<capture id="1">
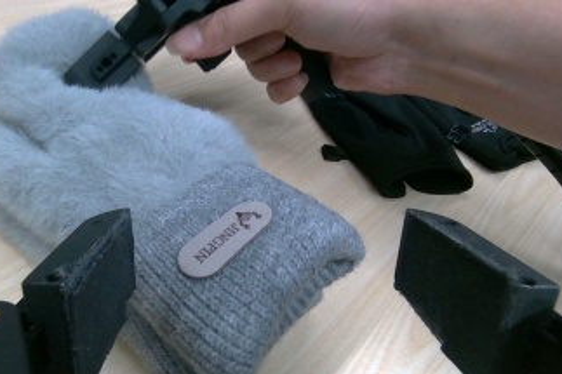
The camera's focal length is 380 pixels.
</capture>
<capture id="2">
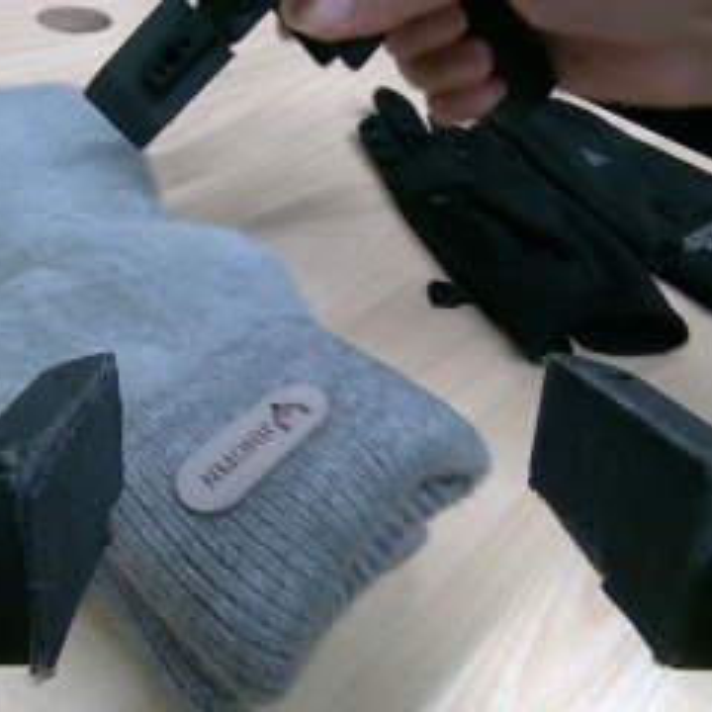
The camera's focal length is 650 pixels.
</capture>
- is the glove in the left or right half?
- right
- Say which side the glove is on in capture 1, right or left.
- left
